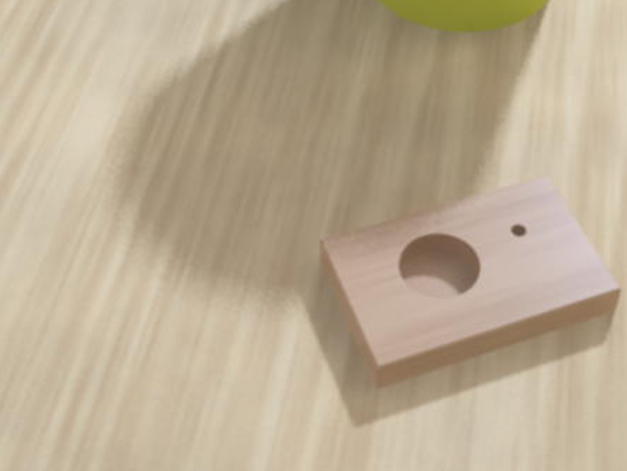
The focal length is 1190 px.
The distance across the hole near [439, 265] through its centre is 0.8 inches.
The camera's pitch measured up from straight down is 39°.
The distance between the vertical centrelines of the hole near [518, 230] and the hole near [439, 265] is 0.9 inches.
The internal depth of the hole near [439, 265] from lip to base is 0.3 inches.
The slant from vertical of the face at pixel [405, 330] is 90°.
